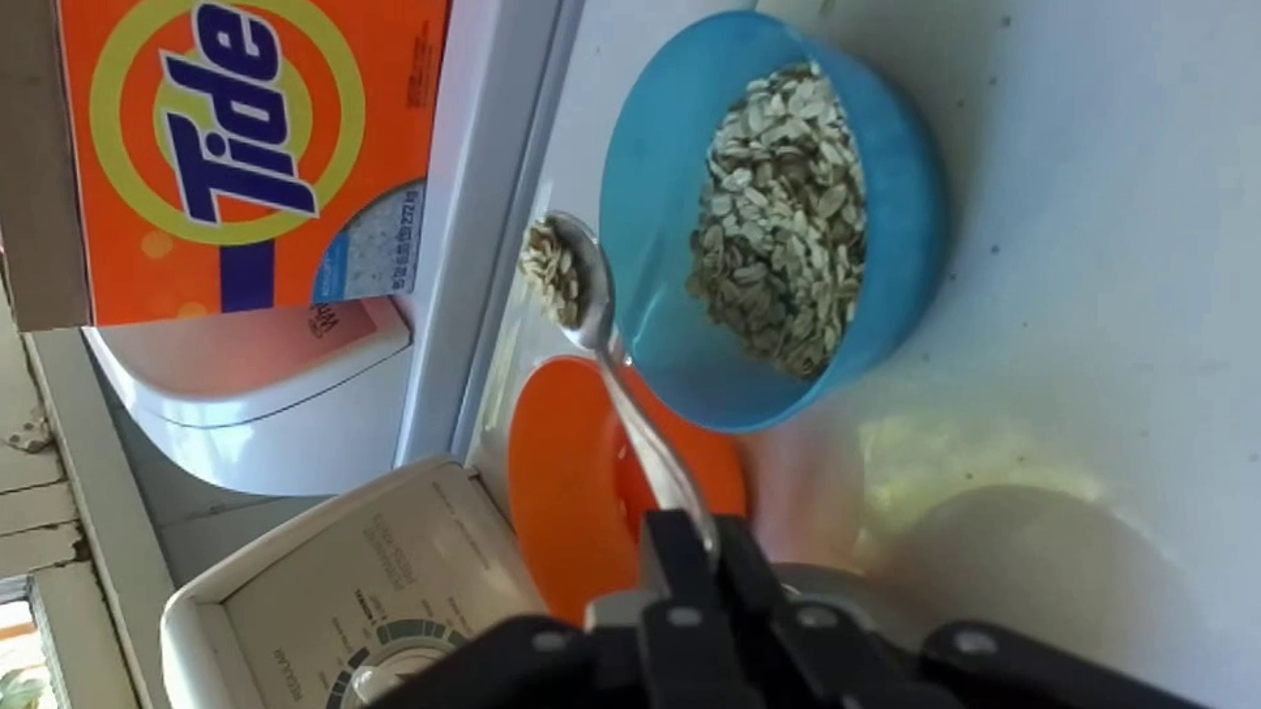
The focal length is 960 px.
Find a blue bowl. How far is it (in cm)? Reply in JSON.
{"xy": [709, 380], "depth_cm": 31.5}
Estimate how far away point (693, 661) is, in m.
0.115
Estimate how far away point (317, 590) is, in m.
0.499
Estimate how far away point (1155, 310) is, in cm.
22.8
